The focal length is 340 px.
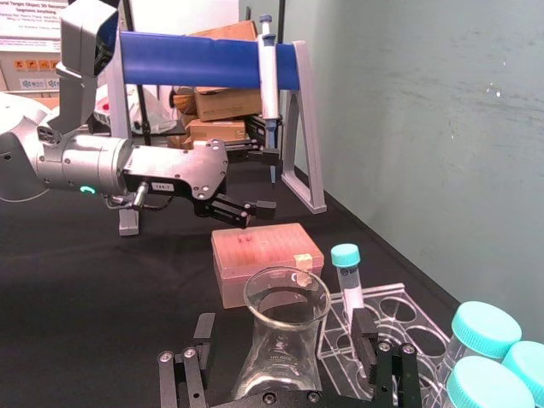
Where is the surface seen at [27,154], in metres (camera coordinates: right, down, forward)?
(-0.222, -0.045, 0.303)

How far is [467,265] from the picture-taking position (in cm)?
81.5

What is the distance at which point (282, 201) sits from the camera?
2.071ft

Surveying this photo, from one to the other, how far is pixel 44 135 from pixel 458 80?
836 mm

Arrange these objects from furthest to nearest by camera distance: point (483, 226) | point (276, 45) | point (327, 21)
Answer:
1. point (327, 21)
2. point (483, 226)
3. point (276, 45)

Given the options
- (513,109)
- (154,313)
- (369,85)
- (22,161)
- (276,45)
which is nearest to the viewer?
(22,161)

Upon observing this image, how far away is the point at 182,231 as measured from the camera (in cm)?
50.7

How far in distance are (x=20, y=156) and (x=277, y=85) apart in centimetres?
35.1

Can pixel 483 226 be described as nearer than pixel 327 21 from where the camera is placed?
Yes

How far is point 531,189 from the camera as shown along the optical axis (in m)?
0.655

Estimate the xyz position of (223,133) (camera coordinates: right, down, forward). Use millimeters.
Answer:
(-250, -368, 1745)

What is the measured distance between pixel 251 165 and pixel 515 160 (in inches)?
21.85

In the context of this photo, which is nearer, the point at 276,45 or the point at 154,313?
the point at 154,313

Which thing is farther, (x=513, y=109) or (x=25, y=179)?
(x=513, y=109)

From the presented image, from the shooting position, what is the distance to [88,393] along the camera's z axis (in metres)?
0.272

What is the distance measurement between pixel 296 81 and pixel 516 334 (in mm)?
448

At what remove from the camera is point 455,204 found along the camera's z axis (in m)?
0.828

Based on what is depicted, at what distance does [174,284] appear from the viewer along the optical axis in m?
0.400

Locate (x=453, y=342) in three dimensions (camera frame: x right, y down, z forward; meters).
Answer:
(0.116, 0.088, 0.213)

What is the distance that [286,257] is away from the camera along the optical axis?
373 mm

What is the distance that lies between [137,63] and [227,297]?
331mm

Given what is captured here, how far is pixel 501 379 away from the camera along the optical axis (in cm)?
16.3

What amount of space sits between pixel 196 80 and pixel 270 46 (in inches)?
4.64
